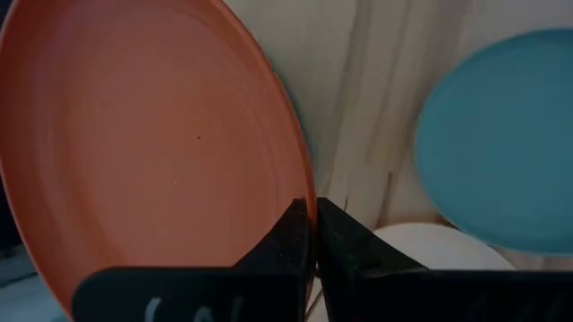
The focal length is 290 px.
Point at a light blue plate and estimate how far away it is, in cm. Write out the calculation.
Location: (494, 133)
Edge pixels: (494, 45), (494, 243)
Apparent size = 243 - 45 = 198 px
Real size ≈ 18.0 cm
Depth = focal length · real size / apparent size = 290 · 18.0 / 198 = 26.4 cm
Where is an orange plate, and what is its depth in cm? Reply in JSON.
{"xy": [156, 166], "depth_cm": 15.5}
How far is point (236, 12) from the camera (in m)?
0.360
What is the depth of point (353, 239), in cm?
7.3
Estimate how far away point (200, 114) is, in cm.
13.7
